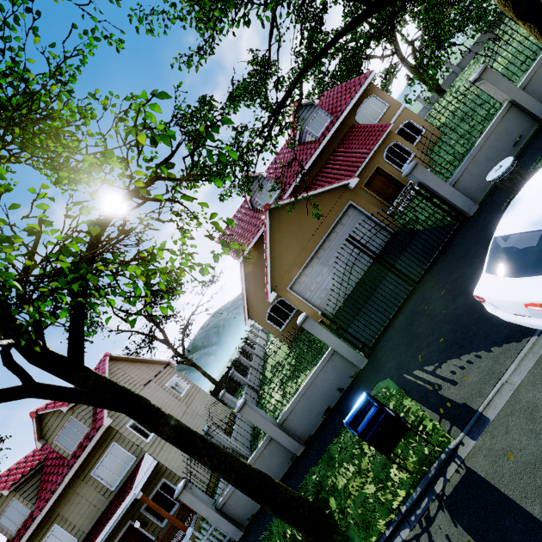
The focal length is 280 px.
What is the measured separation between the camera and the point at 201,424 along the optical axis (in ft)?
58.1

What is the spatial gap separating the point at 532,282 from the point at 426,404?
3.09 m

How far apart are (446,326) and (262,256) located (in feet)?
44.7

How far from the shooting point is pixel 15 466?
15.0 metres

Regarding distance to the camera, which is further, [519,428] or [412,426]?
[412,426]

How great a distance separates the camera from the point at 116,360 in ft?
59.2

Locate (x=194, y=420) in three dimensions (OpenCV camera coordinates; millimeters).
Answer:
(-4929, 9547, 17614)

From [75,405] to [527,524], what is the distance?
16956 millimetres

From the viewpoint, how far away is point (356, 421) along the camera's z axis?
5014 millimetres

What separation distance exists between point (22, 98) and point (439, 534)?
1031cm

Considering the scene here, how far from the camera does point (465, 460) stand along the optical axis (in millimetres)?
4331

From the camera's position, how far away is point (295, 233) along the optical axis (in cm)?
1305

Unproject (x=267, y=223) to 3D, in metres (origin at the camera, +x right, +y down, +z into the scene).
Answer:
(-0.18, -2.22, 12.78)

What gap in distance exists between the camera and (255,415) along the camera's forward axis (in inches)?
343

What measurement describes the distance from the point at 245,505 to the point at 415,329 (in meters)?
7.71

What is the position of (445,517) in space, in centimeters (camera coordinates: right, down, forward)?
(256, 362, 406)

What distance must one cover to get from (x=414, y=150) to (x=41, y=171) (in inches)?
722

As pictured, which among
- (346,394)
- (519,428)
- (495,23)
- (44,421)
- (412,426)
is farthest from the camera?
(495,23)

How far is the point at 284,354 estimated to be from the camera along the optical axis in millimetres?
19084

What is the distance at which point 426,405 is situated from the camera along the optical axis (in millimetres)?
5593

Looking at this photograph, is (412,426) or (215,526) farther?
(215,526)

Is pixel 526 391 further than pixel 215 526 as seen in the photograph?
No

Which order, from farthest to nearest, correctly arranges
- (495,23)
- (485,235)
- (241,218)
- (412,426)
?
(495,23) > (241,218) > (485,235) > (412,426)
